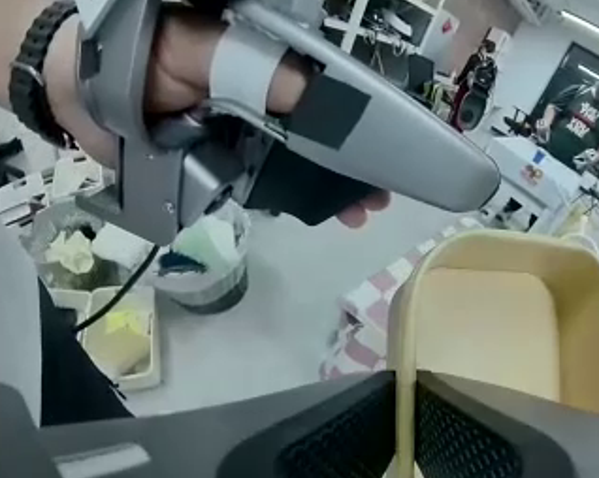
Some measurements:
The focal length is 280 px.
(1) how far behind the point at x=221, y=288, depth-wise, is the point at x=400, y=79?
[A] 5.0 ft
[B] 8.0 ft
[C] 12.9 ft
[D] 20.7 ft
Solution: A
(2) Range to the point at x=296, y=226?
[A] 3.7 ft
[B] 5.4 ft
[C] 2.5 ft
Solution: B
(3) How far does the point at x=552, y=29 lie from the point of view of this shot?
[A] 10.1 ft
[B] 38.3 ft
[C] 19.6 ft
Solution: A
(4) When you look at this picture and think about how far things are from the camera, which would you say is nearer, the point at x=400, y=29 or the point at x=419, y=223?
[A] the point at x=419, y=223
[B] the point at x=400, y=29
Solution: A
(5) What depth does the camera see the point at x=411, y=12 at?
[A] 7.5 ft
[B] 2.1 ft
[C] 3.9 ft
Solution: A
